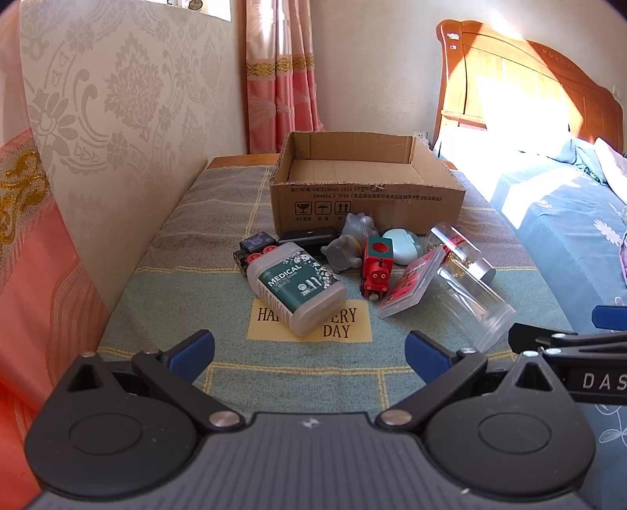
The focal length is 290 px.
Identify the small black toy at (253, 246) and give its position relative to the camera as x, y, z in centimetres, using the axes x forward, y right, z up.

(33.0, -6.4, 1.9)

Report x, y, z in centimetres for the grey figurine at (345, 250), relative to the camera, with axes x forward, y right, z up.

(30.8, 3.7, 1.4)

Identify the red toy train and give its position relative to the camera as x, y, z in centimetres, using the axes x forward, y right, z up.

(28.5, 6.7, 0.9)

